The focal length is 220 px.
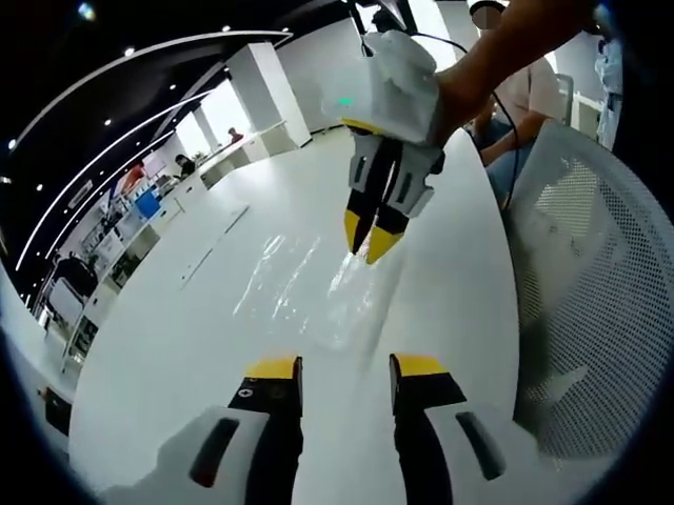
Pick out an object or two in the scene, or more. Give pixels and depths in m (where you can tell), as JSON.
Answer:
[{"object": "glossy white table", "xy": [190, 347], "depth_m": 0.264}, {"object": "clear plastic zip bag", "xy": [316, 289]}, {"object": "white mesh chair", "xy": [595, 284]}]

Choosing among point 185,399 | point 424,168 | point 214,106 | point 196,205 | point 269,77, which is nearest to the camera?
point 424,168

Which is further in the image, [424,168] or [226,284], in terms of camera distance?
[226,284]

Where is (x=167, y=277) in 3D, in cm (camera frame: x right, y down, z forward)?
(-47.7, 7.7, 46.2)

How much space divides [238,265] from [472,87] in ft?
1.415

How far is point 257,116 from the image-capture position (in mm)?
3259

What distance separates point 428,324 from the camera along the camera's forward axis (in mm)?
199

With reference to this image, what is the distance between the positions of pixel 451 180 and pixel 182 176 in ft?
12.488

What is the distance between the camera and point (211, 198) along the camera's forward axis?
0.847 metres

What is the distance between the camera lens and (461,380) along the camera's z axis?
5.80 inches

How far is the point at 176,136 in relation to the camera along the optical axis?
14.028ft

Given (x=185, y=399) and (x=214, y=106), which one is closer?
(x=185, y=399)

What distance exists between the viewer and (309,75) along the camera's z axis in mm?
3260

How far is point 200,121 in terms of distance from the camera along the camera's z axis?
4222 millimetres

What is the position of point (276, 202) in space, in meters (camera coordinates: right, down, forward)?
(-0.164, -0.116, 0.524)

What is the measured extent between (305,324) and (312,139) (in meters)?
4.160

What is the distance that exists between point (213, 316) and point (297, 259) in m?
0.170

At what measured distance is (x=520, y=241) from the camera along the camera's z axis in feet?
0.729
